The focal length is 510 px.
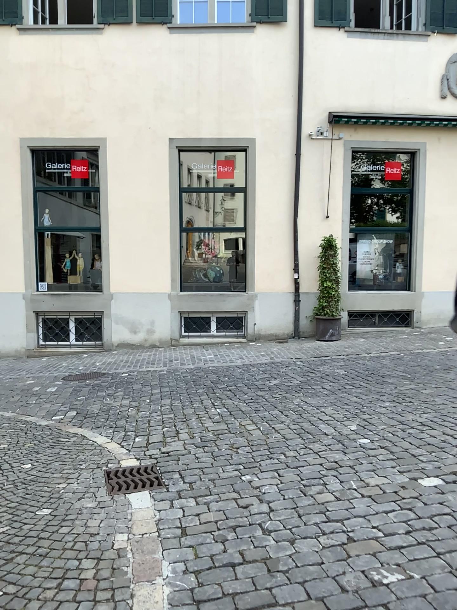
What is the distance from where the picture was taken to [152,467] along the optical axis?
388cm

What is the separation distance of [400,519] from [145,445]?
2.32 meters

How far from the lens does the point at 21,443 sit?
14.9 ft

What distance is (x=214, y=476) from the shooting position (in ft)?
12.0

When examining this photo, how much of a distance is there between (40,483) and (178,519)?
1218 millimetres

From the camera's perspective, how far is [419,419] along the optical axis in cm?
459

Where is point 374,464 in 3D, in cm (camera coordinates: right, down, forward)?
(104, 116, 365)

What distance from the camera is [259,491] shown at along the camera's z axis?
132 inches

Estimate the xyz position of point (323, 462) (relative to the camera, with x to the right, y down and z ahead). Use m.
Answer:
(0.70, 1.18, 3.77)

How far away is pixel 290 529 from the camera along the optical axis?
9.23ft

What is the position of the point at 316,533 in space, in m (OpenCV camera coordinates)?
(0.47, 1.24, 2.74)

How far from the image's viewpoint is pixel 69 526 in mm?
2971

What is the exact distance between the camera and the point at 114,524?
9.82 ft

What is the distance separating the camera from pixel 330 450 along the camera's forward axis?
4012 millimetres
